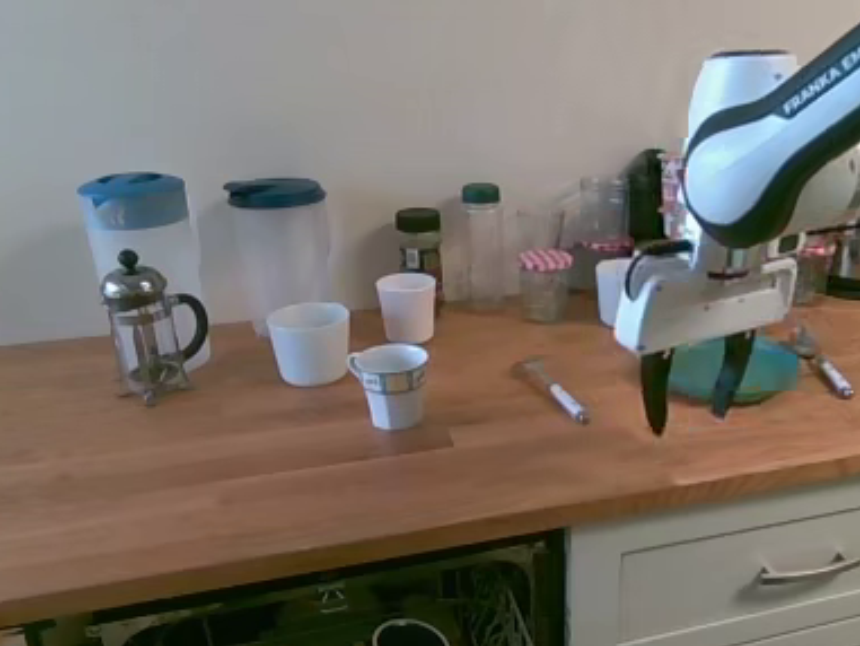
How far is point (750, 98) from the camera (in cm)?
72.3
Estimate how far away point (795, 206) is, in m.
0.640
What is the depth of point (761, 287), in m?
0.857
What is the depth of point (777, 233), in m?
0.655
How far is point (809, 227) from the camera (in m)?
0.680
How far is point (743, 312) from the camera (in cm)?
85.3
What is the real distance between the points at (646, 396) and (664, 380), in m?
0.030
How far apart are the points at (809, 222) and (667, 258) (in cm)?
14.7
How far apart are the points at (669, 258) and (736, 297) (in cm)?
9.0
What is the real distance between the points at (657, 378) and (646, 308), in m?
0.083
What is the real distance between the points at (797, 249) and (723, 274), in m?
0.089
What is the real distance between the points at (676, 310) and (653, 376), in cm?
7.1
